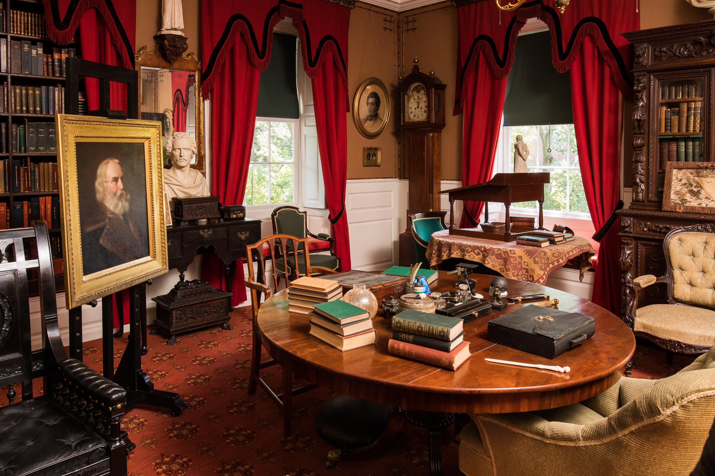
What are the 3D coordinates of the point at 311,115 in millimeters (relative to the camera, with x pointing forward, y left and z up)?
(5853, 513, 1362)

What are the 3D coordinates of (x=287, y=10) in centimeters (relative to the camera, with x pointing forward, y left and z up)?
(513, 69, 224)

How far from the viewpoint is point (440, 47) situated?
6.04 meters

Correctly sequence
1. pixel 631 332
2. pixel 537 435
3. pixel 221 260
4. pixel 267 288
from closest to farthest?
pixel 537 435 → pixel 631 332 → pixel 267 288 → pixel 221 260

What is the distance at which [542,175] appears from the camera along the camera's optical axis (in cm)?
453

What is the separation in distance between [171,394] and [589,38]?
448 cm

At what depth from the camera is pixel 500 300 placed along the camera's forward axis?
2.54 m

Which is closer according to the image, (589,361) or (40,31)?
(589,361)

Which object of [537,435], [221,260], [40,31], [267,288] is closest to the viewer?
[537,435]

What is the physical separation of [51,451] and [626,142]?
4803 mm

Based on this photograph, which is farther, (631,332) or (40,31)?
(40,31)

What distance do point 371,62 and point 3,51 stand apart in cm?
380

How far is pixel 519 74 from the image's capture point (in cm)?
558

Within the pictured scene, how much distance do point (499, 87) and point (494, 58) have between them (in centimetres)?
30

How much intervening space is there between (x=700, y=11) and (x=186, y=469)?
487 centimetres

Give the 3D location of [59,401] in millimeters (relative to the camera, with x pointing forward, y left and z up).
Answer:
(2035, 1151, -629)

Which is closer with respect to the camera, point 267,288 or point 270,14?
point 267,288

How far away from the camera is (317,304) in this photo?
2295mm

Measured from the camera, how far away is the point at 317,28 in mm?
5467

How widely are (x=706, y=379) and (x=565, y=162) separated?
14.3 ft

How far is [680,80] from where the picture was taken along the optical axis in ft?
13.6

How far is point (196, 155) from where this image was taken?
4.64 metres

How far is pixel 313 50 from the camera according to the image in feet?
17.9
